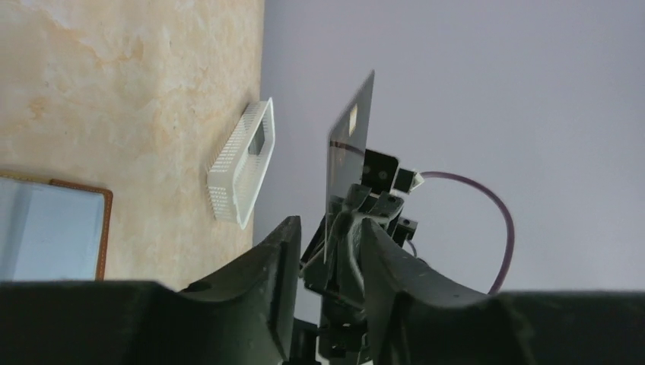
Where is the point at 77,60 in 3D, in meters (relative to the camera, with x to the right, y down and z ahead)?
(-0.166, -0.081, 0.215)

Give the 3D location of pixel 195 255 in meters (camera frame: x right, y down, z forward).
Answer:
(-0.168, 0.092, 0.414)

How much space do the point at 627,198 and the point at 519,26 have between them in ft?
1.455

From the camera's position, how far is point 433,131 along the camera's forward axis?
738mm

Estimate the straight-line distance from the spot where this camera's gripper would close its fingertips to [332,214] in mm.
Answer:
41

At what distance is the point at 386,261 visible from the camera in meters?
0.091

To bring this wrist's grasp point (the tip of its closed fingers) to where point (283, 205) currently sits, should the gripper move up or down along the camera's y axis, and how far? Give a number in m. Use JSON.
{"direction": "down", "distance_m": 0.034}

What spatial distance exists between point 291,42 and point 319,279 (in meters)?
0.646

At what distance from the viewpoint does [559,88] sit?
28.07 inches

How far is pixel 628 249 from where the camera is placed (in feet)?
2.352

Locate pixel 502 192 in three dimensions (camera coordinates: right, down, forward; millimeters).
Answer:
(390, 21, 731)

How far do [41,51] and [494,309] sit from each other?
10.13 inches

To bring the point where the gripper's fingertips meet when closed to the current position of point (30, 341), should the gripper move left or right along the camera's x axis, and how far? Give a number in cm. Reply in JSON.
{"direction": "left", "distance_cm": 2.8}

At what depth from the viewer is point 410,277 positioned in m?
0.079

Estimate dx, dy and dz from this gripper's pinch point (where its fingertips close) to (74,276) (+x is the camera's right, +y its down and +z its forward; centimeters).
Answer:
(-16.3, 4.1, 5.9)

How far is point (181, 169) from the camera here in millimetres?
366

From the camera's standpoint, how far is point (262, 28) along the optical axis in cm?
69.1

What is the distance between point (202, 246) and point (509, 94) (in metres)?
0.697

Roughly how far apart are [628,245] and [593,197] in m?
0.133

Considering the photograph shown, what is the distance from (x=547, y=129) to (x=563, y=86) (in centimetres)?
10.0

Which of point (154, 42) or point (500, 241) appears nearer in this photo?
point (154, 42)

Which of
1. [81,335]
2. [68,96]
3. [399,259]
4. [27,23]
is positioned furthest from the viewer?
[68,96]

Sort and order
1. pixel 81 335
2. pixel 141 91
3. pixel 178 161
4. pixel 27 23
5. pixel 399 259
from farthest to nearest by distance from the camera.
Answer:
pixel 178 161 > pixel 141 91 > pixel 27 23 > pixel 399 259 > pixel 81 335

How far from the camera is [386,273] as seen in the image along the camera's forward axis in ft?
0.274

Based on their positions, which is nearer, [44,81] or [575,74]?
[44,81]

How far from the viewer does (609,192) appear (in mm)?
712
